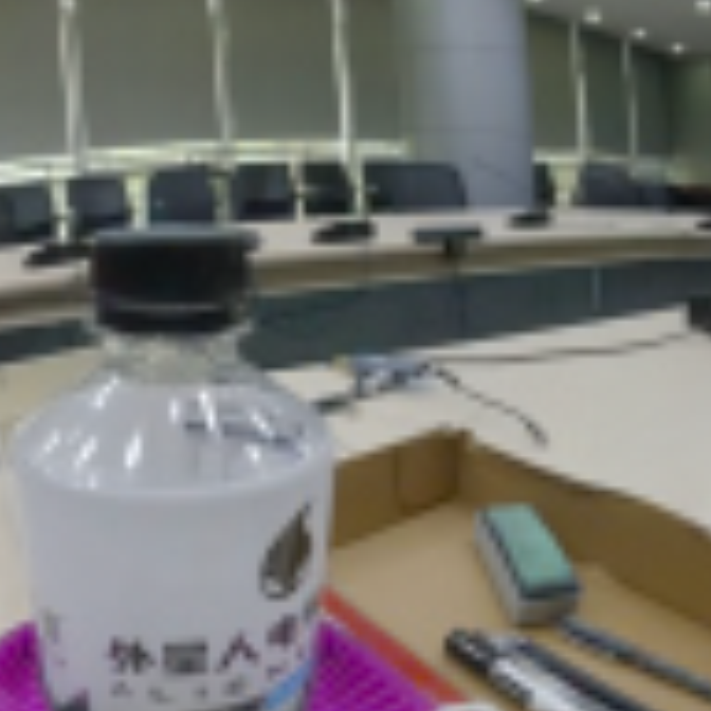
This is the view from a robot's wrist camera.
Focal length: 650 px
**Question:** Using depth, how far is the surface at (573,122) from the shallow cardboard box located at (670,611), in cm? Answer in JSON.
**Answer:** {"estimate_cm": 912}

